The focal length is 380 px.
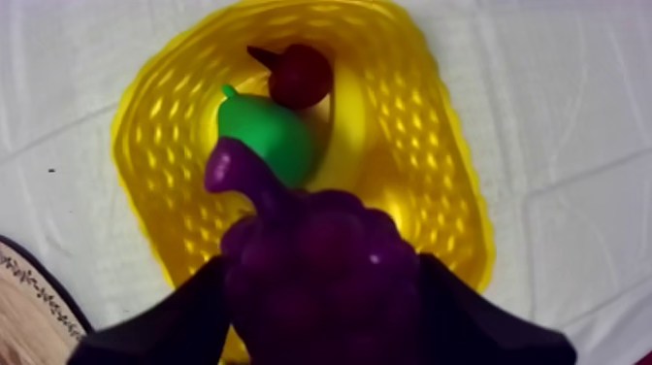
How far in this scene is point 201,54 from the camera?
20.6cm

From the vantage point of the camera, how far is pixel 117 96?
0.898ft

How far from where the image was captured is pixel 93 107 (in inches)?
10.75

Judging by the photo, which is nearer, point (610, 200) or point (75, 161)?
point (75, 161)

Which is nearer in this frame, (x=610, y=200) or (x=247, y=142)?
(x=247, y=142)

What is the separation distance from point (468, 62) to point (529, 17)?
3.23 inches

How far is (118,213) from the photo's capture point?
11.29 inches

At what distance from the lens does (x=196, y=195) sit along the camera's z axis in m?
0.240

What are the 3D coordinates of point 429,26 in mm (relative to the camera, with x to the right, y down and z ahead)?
(75, -128, 281)

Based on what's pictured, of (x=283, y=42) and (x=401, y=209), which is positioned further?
(x=401, y=209)

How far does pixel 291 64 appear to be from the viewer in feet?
0.780

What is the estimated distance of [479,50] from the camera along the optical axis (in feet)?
0.939

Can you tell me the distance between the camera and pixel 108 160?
0.280 m

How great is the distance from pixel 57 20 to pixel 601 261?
59.5 cm

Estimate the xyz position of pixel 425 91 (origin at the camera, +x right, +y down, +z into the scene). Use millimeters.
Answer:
(52, -54, 211)

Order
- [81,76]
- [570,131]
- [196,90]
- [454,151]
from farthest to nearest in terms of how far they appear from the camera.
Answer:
[570,131]
[81,76]
[196,90]
[454,151]

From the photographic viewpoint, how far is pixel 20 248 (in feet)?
0.930

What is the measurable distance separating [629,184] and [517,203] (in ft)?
0.501

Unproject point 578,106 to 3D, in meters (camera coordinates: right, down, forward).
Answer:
(0.229, -0.074, 0.298)

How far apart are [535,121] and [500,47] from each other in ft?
0.238

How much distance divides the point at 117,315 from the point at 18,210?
0.150 m

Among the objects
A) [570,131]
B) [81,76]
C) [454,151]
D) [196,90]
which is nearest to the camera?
[454,151]

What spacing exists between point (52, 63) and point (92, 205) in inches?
5.53
